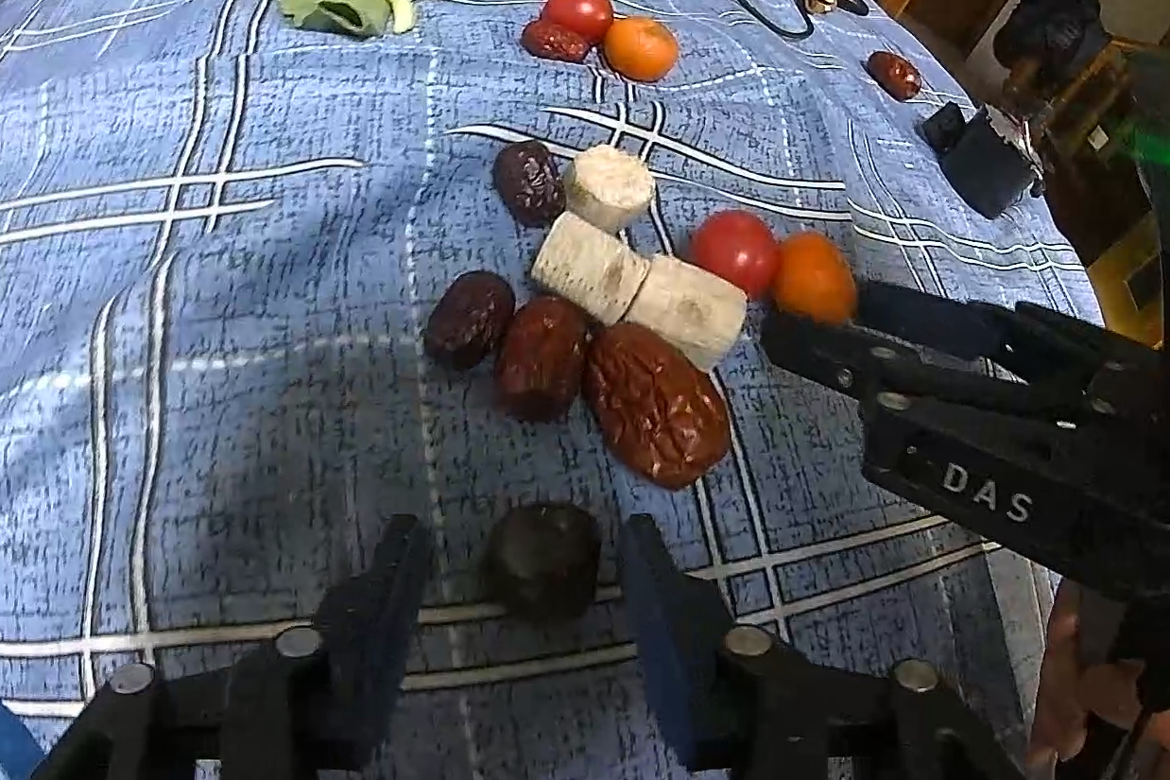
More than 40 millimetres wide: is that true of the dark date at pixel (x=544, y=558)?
no

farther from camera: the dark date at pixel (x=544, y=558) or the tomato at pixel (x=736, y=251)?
the tomato

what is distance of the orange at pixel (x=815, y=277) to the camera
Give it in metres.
approximately 0.17 metres

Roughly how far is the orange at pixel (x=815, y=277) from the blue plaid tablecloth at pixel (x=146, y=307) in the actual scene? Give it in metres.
approximately 0.19 metres

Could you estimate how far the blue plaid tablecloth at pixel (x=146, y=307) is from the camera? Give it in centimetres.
approximately 12 centimetres

